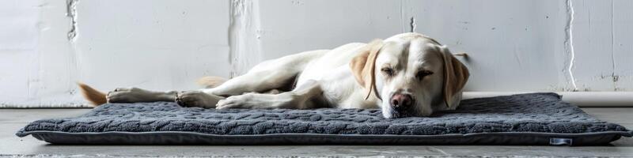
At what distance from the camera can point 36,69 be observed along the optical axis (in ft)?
16.0

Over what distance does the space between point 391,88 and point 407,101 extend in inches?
4.2

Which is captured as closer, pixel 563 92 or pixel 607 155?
pixel 607 155

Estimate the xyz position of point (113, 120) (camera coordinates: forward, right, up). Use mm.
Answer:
(2879, -672, -137)

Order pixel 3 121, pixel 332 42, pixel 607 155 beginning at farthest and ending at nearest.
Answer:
pixel 332 42 → pixel 3 121 → pixel 607 155

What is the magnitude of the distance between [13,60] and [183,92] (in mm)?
1710

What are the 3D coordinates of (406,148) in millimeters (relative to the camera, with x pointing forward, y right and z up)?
(2588, 267, -208)

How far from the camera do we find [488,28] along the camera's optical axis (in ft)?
15.1

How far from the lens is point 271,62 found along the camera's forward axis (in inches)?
167

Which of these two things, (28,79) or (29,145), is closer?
(29,145)

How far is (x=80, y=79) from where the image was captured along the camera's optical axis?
4867 millimetres

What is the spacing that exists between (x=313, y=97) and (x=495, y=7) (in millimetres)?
1381

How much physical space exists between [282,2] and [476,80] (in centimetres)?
112

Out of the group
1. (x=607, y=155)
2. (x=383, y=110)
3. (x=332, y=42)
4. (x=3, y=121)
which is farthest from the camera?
(x=332, y=42)

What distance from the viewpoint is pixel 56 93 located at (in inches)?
193

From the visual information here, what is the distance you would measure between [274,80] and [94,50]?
1.30 meters

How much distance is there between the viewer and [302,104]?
3.59m

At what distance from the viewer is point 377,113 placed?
128 inches

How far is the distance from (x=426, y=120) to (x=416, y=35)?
748 mm

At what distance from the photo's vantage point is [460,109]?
3521 mm

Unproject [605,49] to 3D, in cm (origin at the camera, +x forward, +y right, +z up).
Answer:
(458, 152, 16)

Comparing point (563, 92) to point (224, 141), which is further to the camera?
point (563, 92)

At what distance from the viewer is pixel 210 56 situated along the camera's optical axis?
479cm
